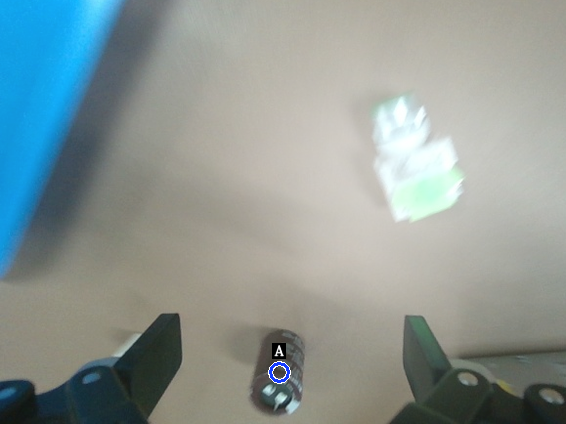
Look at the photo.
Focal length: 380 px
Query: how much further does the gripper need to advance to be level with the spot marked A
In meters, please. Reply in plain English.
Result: The spot marked A is 0.046 m ahead.
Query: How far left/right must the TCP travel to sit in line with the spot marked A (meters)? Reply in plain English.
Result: For the spot marked A: 0.010 m to the left.
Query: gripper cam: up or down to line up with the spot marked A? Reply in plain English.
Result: The answer is down.
